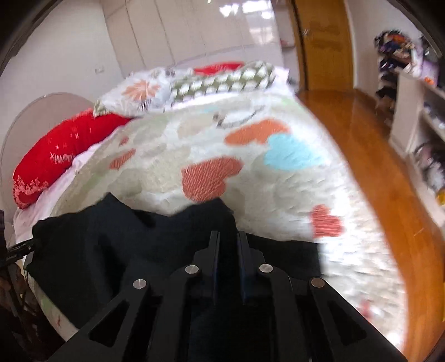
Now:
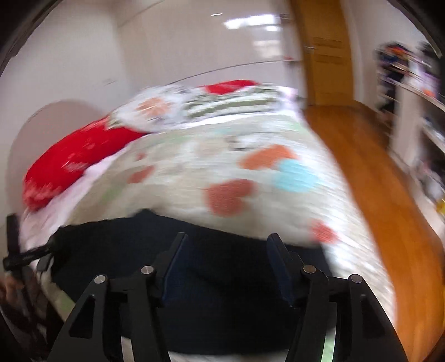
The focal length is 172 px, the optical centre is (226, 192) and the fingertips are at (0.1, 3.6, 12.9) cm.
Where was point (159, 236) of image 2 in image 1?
[124, 224]
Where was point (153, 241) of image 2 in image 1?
[119, 232]
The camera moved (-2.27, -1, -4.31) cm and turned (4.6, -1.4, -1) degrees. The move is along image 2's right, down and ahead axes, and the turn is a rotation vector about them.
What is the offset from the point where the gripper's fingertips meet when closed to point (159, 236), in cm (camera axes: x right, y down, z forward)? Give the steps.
In image 1: (124, 224)
Lens distortion: too large to triangulate
Estimated depth ~ 23.8 cm
Right of the camera ~ -10.1 cm
Down from the camera ~ 6.6 cm
Offset = (right, down, depth) - fingertips = (-10.1, 6.6, 23.8) - (0.1, 3.6, 12.9) = (-10.2, 3.0, 10.9) cm
Between the fingers? no
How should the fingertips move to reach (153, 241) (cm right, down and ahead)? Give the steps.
In image 1: (119, 232)
Lens distortion: too large to triangulate
Estimated depth ~ 23.4 cm
Right of the camera ~ -11.0 cm
Down from the camera ~ 7.3 cm
Offset = (right, down, depth) - fingertips = (-11.0, 7.3, 23.4) - (0.1, 3.6, 12.9) = (-11.1, 3.7, 10.5) cm
Between the fingers? no
